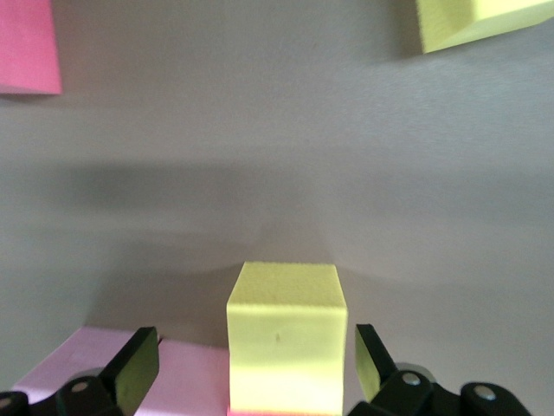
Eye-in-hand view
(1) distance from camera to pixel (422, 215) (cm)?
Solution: 20.9 centimeters
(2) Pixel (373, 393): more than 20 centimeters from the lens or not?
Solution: no
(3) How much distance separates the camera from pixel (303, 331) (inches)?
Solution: 6.4 inches
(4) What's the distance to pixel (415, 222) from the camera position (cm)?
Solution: 21.0 centimeters
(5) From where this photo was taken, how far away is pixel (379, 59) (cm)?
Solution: 19.2 centimeters
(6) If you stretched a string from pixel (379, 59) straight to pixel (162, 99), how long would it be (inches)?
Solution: 5.2 inches
